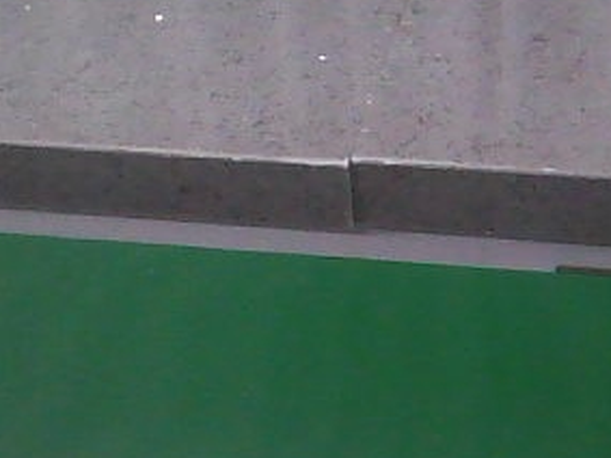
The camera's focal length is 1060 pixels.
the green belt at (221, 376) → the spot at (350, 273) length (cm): 8
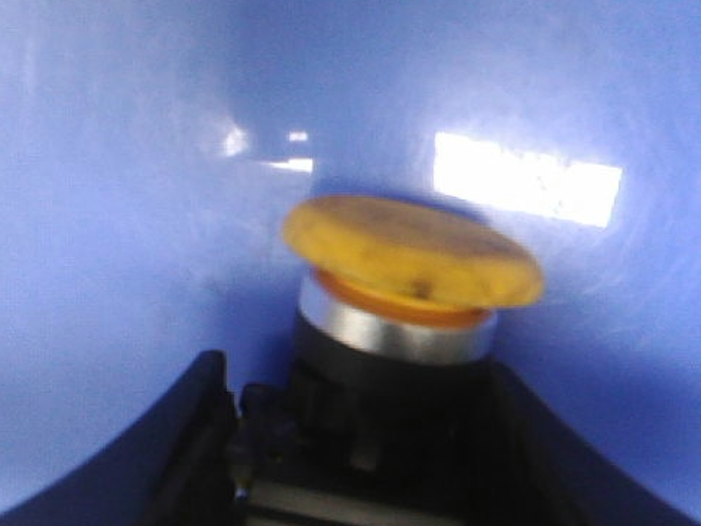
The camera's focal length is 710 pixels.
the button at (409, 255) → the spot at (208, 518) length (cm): 5
